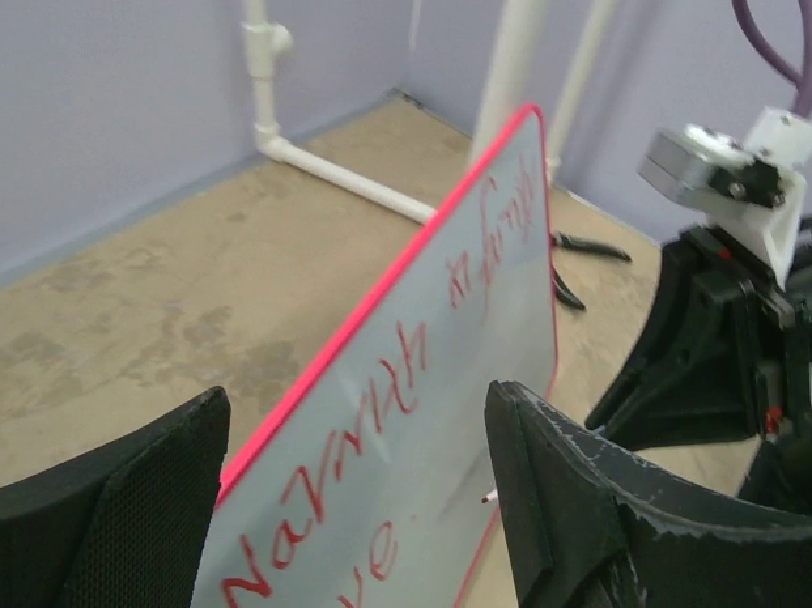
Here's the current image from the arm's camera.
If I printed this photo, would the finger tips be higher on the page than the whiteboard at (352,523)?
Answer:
yes
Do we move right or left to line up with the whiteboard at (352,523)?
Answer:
left
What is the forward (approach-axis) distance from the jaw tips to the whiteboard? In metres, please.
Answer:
0.019m
